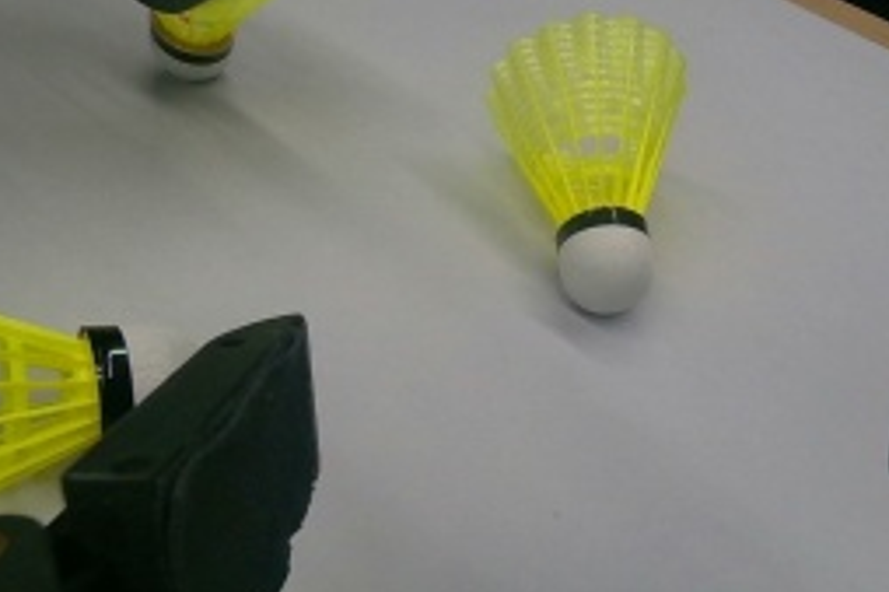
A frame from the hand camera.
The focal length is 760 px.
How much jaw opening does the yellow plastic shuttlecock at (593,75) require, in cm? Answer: 4.6
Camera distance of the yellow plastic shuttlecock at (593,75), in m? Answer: 0.217
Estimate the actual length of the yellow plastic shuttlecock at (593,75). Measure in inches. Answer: 2.8
